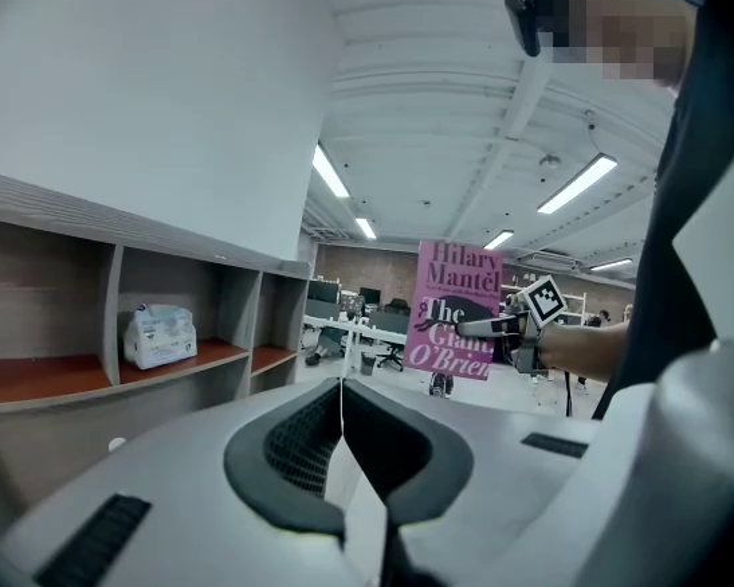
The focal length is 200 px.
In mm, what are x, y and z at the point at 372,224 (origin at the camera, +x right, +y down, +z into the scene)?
(138, -1532, 4398)

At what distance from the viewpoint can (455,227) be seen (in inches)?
149.90

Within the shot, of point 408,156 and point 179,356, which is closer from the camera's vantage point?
point 179,356

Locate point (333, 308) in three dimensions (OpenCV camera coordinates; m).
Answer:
(-0.485, 0.219, 2.915)

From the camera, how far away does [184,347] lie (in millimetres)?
297

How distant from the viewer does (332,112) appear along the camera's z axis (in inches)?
58.35

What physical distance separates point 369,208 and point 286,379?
3.64 m

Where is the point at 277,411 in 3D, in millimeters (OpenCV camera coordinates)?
(-35, 48, 71)

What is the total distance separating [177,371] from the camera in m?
0.26

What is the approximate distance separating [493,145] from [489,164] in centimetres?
24.4

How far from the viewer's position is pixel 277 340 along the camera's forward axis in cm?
71.1

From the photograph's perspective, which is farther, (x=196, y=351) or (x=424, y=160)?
(x=424, y=160)

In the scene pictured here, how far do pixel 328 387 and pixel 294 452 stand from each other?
35mm

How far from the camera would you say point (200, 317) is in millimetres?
413

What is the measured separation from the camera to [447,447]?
5.5 cm

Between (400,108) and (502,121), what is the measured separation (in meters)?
0.93

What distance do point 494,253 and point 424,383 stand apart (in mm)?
3105

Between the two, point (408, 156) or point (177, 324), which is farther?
point (408, 156)

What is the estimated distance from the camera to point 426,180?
256.8cm

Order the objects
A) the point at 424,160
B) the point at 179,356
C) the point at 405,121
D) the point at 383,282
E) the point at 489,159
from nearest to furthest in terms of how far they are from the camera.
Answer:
the point at 179,356
the point at 405,121
the point at 489,159
the point at 424,160
the point at 383,282

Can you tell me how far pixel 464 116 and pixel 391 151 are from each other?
0.90 m

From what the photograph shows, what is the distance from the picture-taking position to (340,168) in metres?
2.47

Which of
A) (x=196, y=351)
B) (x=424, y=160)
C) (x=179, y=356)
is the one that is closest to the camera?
(x=179, y=356)
